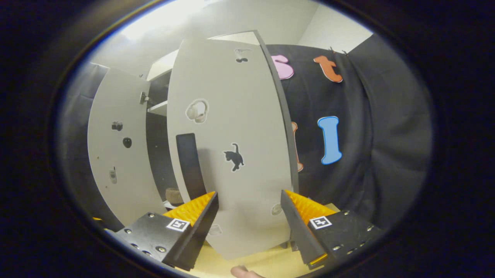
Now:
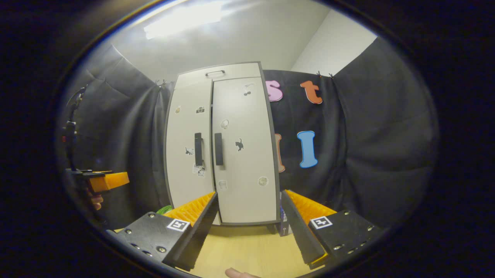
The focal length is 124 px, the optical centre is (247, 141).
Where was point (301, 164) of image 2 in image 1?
[323, 160]
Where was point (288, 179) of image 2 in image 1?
[308, 180]
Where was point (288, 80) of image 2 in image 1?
[297, 55]
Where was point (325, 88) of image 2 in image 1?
[342, 65]
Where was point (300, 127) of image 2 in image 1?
[321, 112]
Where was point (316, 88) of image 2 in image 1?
[333, 64]
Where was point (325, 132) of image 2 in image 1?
[350, 117]
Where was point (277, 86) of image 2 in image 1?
[285, 61]
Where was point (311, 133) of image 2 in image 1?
[334, 118]
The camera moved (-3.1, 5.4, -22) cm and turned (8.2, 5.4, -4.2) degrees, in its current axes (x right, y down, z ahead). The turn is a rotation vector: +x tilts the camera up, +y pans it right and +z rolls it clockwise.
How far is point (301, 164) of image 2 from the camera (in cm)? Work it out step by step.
Match in image 1: (323, 160)
Lens distortion: too large to triangulate
Depth by eye ≈ 87.1 cm
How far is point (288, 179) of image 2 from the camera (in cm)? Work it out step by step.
Match in image 1: (308, 180)
Lens distortion: too large to triangulate
Depth by eye ≈ 85.9 cm
